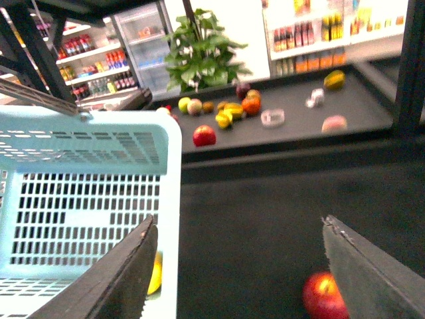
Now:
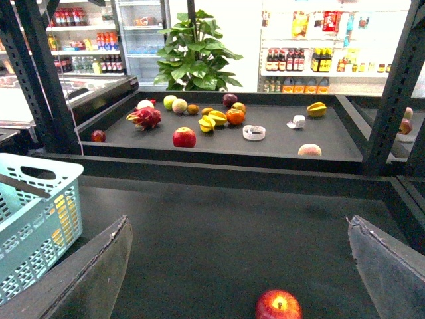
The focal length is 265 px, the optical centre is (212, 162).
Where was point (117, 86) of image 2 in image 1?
[132, 101]
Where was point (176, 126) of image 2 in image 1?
[195, 127]
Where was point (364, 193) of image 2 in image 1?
[401, 157]
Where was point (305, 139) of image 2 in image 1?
[327, 114]
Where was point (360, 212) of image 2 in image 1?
[401, 178]
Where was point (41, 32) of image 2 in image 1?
[53, 66]
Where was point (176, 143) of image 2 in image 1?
[197, 144]
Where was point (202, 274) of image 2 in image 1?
[244, 268]
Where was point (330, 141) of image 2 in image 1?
[354, 110]
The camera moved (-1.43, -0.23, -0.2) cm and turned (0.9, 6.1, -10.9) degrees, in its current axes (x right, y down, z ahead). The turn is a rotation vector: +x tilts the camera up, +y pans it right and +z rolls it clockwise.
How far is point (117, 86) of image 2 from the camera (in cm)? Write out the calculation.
Same point in image 1: (132, 101)
Lens distortion: small
With the camera's turn undone = (132, 101) rotated by (-0.9, -6.1, 10.9) degrees = (114, 86)
Disparity in x = 114 - 117 = -3 px, too small to triangulate
Depth by eye ≈ 148.2 cm
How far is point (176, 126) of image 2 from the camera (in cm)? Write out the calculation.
Same point in image 1: (195, 127)
Lens distortion: small
With the camera's turn undone = (195, 127) rotated by (-0.9, -6.1, 10.9) degrees = (173, 126)
Disparity in x = 173 - 176 = -3 px, too small to triangulate
Depth by eye ≈ 129.7 cm
